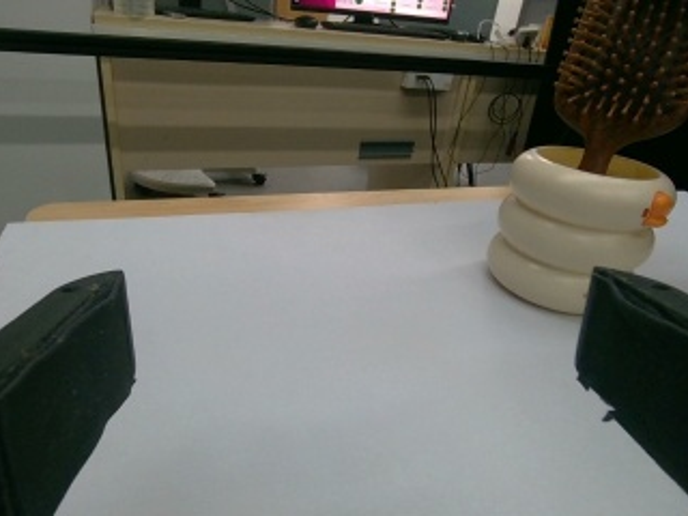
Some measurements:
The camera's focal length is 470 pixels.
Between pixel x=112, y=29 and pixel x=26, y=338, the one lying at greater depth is pixel x=112, y=29.
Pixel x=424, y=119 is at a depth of 1629 mm.
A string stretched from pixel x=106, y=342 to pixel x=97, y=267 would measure 270 mm.
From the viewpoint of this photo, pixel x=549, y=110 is 1488 mm away.
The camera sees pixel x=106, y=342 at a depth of 76 mm.
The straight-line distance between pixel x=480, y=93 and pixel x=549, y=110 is 262 mm.
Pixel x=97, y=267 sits 312 mm from the camera.
